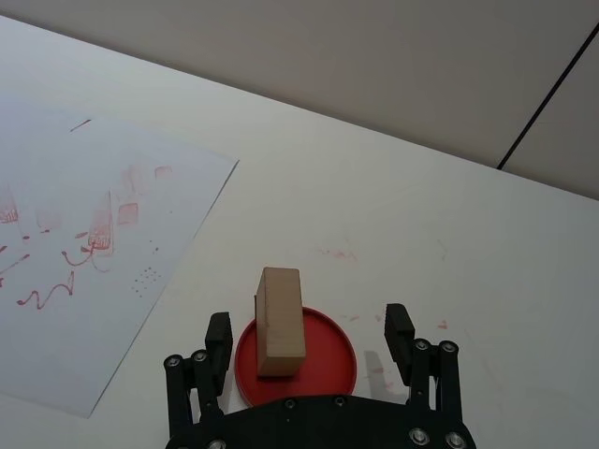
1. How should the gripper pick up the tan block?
Close the fingers gently on opposite sides of the block and lift it straight up so the dish underneath isn't disturbed.
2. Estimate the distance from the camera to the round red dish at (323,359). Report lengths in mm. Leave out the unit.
207
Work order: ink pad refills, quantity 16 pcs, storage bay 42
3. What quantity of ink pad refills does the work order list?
The work order lists 16 pcs of ink pad refills.
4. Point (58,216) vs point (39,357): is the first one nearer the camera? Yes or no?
no
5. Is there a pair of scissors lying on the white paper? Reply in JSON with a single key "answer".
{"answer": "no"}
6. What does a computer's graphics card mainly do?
Renders images for the display
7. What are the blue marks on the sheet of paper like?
The marks are red, not blue.
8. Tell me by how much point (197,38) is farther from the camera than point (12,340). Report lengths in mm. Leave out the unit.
189
